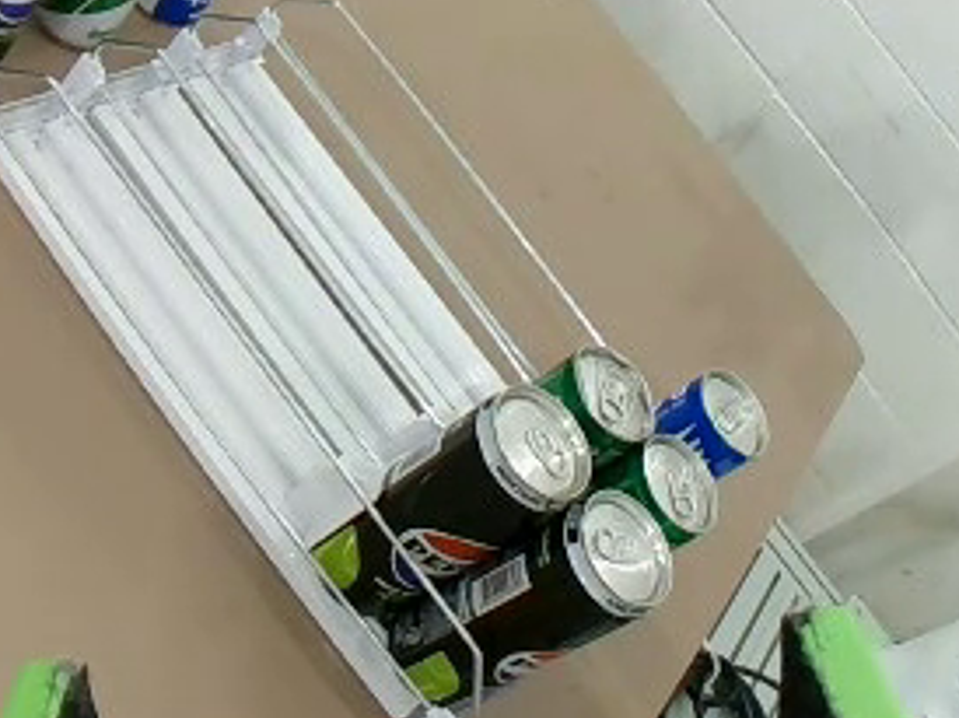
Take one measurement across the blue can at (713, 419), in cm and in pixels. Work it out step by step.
Physical span ~ 4.9 cm
Endpoints: (683, 389), (750, 456)
Span in the image = sqrt((750 - 683)**2 + (456 - 389)**2) = 95 px
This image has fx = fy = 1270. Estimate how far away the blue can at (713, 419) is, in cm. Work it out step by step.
Distance = focal length * physical span / span in the image = 1270 * 4.9 / 95 = 65.5 cm
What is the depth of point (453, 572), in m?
0.542
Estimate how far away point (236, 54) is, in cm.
74.3
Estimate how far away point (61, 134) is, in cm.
62.7
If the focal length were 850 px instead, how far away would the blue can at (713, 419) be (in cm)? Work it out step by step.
Distance = focal length * physical span / span in the image = 850 * 4.9 / 95 = 43.8 cm
